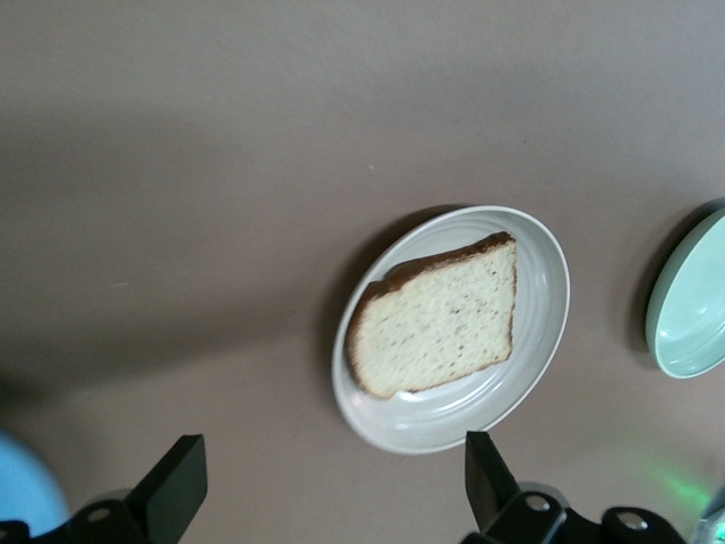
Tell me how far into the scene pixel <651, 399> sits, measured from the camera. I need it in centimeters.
51.5cm.
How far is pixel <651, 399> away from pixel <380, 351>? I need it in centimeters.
40.4cm.
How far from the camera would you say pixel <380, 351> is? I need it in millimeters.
301mm.
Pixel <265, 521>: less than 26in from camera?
Yes.
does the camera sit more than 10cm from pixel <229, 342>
Yes.
